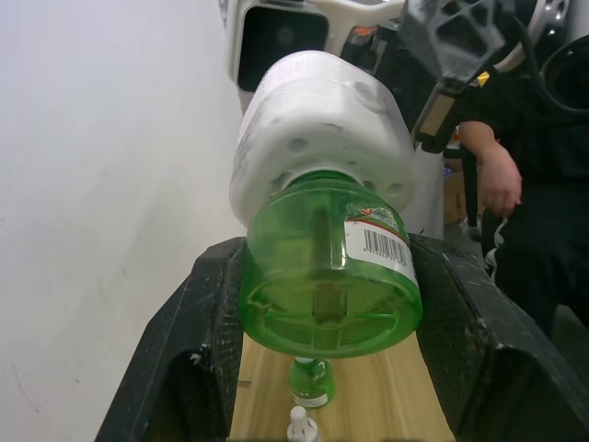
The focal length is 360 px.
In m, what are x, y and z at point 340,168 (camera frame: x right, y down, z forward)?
(0.012, -0.014, 0.099)

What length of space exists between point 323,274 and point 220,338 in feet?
0.074

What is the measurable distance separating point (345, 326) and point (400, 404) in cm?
29.7

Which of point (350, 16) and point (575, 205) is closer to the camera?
point (350, 16)

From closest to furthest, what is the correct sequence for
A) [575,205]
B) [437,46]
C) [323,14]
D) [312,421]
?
[437,46] < [323,14] < [312,421] < [575,205]

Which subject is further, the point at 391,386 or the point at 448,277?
the point at 391,386

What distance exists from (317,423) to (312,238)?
0.312 meters

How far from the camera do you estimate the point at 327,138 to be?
9.3 centimetres

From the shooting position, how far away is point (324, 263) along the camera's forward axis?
0.233 feet

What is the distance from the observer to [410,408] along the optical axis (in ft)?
1.062

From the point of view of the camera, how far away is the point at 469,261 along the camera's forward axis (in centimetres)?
7.6

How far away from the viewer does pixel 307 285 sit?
7.3cm

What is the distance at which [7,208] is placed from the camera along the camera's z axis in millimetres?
187

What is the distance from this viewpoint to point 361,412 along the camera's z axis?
332mm

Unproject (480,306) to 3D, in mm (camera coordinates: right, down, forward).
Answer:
(32, 15, 62)

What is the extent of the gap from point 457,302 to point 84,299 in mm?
236

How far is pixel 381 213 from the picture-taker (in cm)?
8.6

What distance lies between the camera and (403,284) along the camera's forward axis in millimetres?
73

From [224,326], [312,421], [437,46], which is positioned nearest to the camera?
[224,326]

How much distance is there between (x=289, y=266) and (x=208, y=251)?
0.023m

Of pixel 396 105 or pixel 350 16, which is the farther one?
pixel 350 16

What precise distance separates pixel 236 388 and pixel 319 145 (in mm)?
60

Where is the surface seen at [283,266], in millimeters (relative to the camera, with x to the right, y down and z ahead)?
(-3, 9, 74)
